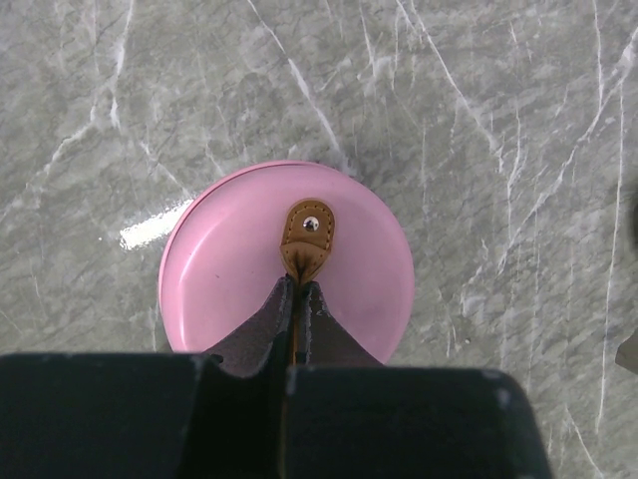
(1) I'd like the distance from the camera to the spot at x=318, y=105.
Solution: It's roughly 310mm from the lens.
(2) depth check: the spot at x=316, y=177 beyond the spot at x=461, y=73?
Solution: no
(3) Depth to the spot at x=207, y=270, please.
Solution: Looks like 156mm.
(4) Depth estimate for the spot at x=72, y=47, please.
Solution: About 285mm.
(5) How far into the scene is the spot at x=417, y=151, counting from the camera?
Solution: Looks like 324mm.
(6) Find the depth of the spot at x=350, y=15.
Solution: 303mm or so.
